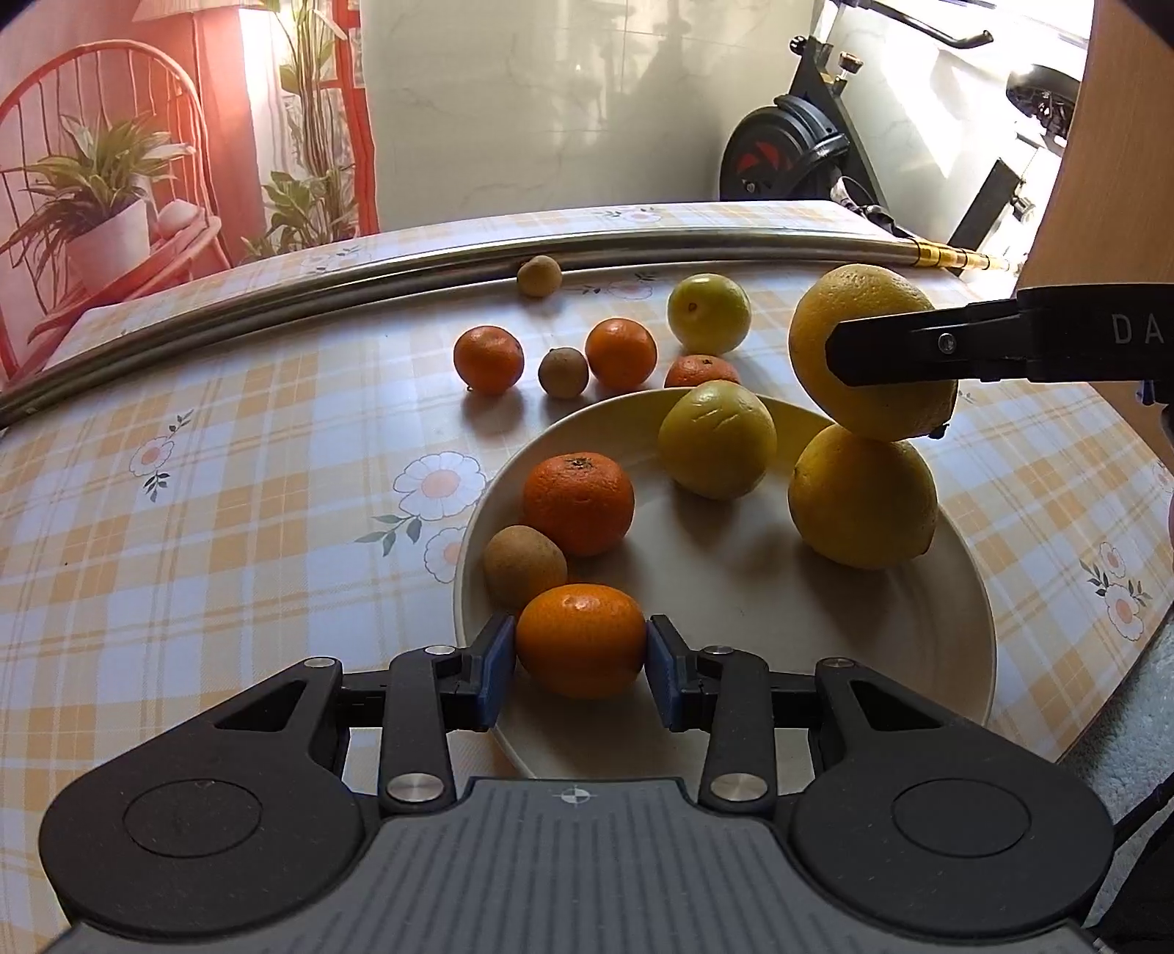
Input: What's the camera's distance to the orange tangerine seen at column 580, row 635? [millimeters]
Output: The distance between the lens and the orange tangerine seen at column 580, row 635 is 134 mm.
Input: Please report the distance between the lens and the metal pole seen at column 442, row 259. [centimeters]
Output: Measured from the camera, the metal pole seen at column 442, row 259 is 33.0 cm away.
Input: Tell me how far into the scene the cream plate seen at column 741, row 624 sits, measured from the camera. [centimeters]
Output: The depth of the cream plate seen at column 741, row 624 is 18.6 cm.
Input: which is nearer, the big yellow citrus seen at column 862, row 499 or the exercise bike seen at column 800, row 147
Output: In the comparison between the big yellow citrus seen at column 862, row 499 and the exercise bike seen at column 800, row 147, the closer to the camera is the big yellow citrus.
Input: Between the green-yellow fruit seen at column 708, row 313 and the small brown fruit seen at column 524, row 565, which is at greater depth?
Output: When the green-yellow fruit seen at column 708, row 313 and the small brown fruit seen at column 524, row 565 are compared by camera distance, the farther is the green-yellow fruit.
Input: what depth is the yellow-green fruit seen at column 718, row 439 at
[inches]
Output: The yellow-green fruit seen at column 718, row 439 has a depth from the camera of 7.9 in.
